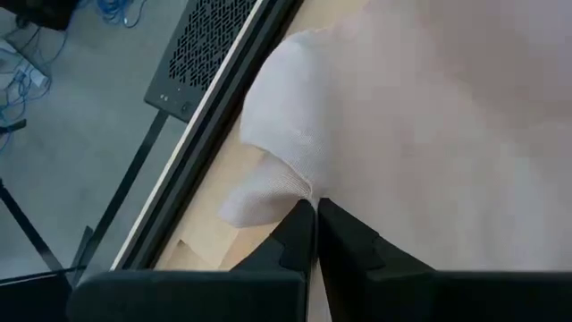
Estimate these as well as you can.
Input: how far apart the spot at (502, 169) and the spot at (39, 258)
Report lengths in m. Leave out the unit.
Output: 2.08
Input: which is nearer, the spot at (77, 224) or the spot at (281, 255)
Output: spot at (281, 255)
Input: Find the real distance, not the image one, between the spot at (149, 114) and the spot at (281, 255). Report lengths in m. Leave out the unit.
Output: 1.50
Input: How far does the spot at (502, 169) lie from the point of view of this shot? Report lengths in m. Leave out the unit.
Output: 0.16
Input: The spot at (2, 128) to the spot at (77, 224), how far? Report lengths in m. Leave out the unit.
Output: 1.04
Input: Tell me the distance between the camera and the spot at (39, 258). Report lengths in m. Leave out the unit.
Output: 1.55
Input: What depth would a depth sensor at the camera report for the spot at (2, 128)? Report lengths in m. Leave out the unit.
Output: 1.88
